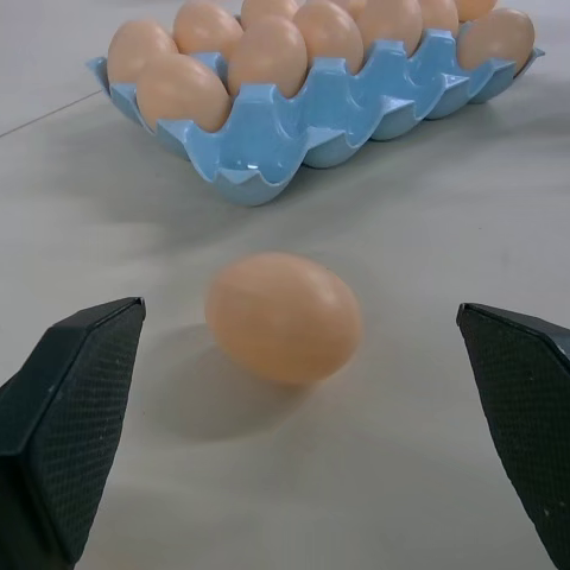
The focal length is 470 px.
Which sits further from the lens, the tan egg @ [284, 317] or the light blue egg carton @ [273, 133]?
the light blue egg carton
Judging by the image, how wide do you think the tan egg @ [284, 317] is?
0.05 metres
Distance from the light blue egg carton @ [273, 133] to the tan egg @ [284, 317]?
0.11 metres
